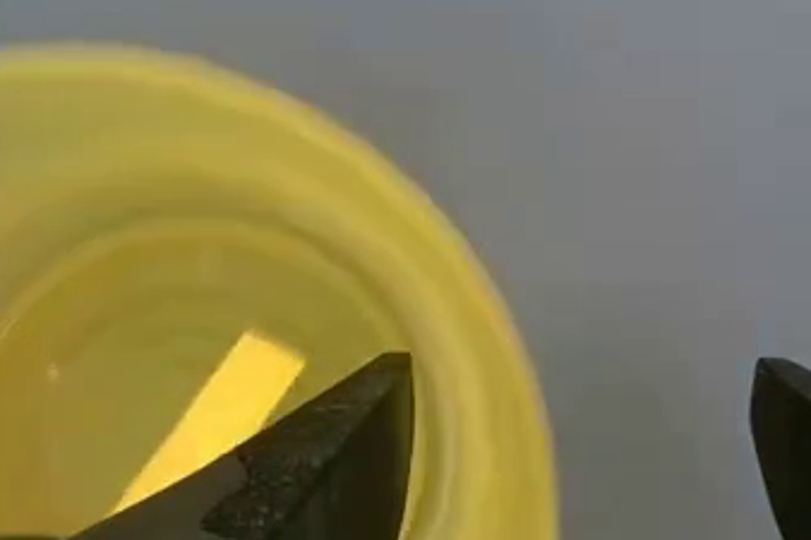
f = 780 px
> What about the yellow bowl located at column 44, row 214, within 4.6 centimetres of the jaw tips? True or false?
False
